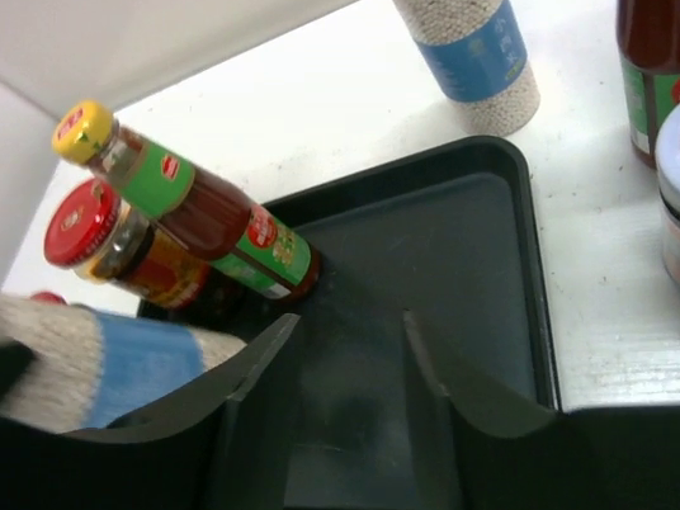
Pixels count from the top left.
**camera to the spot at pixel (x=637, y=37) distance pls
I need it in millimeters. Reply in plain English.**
The depth of the spot at pixel (x=637, y=37) is 209 mm.

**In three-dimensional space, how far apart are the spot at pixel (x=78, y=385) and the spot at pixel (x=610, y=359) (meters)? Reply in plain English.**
Measured point to point, the spot at pixel (x=78, y=385) and the spot at pixel (x=610, y=359) are 0.245 m apart.

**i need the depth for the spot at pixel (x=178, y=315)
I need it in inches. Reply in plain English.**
The spot at pixel (x=178, y=315) has a depth from the camera of 15.8 in.

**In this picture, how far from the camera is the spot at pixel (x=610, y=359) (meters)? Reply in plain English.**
Along the camera's viewing axis, the spot at pixel (x=610, y=359) is 0.247 m out.

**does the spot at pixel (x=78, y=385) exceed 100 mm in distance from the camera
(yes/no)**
yes

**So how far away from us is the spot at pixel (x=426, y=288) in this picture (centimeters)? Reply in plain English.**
The spot at pixel (x=426, y=288) appears at a camera distance of 32.4 cm.

